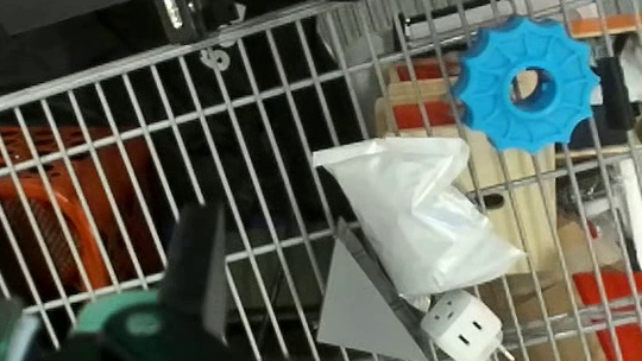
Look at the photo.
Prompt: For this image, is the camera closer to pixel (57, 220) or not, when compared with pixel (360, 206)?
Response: No.

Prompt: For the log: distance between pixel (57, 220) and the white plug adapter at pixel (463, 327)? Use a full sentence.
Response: As the crow flies, pixel (57, 220) to the white plug adapter at pixel (463, 327) is 392 mm.

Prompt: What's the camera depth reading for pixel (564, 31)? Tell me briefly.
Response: Pixel (564, 31) has a depth from the camera of 517 mm.

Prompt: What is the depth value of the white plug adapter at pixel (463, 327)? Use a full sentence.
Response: The white plug adapter at pixel (463, 327) appears at a camera distance of 598 mm.

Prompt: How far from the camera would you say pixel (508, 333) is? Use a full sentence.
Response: As far as I can tell, pixel (508, 333) is 659 mm from the camera.

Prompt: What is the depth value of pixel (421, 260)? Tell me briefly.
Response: The camera is separated from pixel (421, 260) by 579 mm.

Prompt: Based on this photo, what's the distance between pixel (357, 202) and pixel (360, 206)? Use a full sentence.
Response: In the real scene, pixel (357, 202) and pixel (360, 206) are separated by 3 mm, point to point.

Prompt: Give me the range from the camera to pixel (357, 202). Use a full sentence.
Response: In this image, the depth of pixel (357, 202) is roughly 580 mm.

